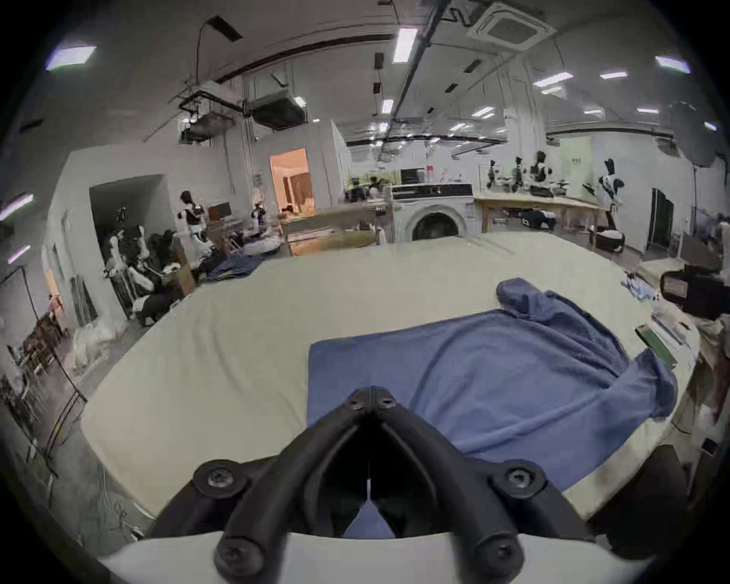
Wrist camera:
Looking through the camera, the surface at (194,214) is about 2.64 meters away.
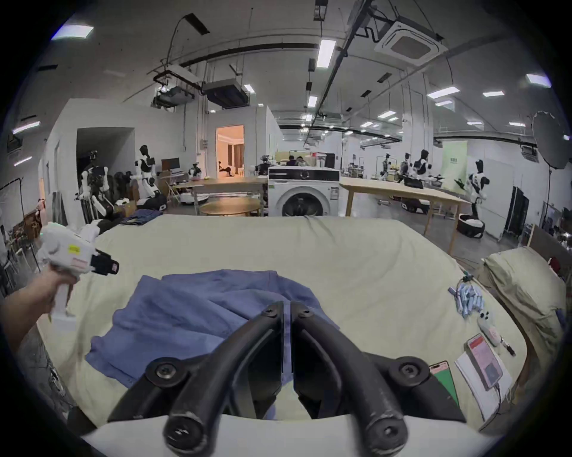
Looking through the camera, the surface at (413,152) is about 4.51 meters away.
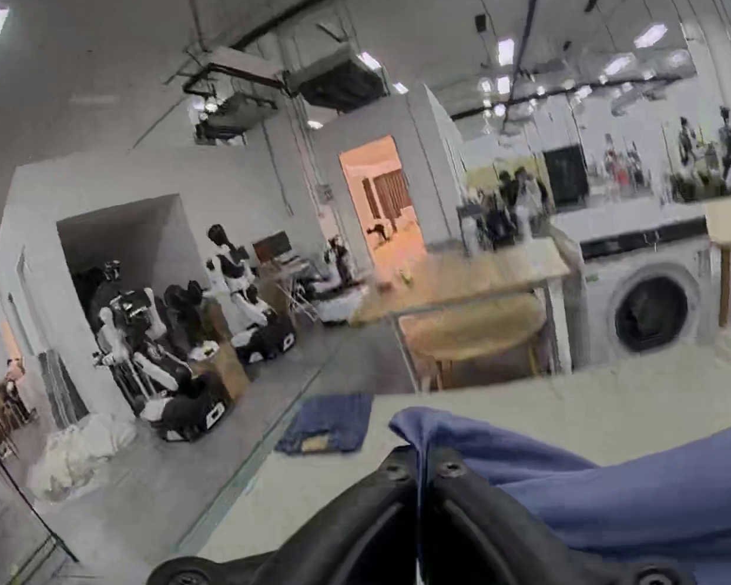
Looking through the camera, the surface at (402,127) is about 5.63 meters away.
